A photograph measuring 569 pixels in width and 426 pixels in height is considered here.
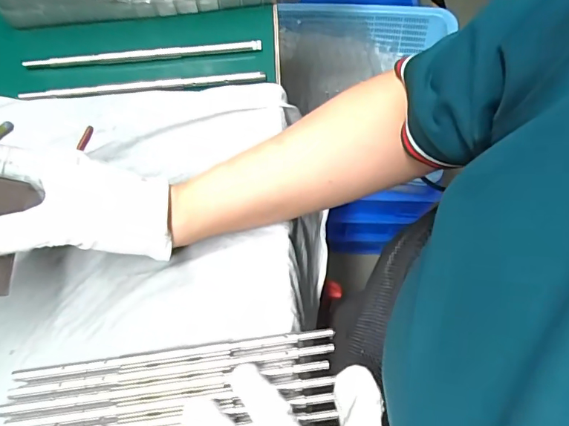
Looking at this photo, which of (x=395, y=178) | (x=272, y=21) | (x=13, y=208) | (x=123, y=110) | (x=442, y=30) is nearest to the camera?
(x=13, y=208)

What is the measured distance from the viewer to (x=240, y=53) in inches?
16.34

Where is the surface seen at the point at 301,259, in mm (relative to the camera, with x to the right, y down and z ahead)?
(14, 39, 390)

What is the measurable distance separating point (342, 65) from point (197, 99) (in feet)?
1.484

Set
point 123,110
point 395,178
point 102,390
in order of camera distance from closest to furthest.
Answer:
point 102,390 < point 395,178 < point 123,110

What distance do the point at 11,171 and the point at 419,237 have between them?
11.94 inches

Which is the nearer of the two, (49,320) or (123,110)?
(49,320)

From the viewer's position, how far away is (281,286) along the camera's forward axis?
0.333 metres

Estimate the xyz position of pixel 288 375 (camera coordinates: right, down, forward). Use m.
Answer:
(0.003, 0.106, 0.302)

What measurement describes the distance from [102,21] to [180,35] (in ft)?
0.233

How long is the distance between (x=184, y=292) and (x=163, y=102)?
0.165 meters

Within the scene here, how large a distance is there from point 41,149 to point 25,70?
0.084 m

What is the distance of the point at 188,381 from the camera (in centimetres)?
30.1

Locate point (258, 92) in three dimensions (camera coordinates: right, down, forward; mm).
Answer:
(-22, -103, 393)

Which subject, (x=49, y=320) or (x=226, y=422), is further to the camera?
(x=49, y=320)

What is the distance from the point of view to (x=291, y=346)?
1.017 ft

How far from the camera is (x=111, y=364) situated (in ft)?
1.004

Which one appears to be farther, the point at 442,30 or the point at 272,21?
the point at 442,30

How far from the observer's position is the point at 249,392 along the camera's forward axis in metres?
0.287

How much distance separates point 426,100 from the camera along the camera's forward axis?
28.6cm

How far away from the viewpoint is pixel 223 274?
33.0 cm

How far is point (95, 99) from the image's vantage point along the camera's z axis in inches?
15.39

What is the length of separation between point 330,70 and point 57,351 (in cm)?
61.0
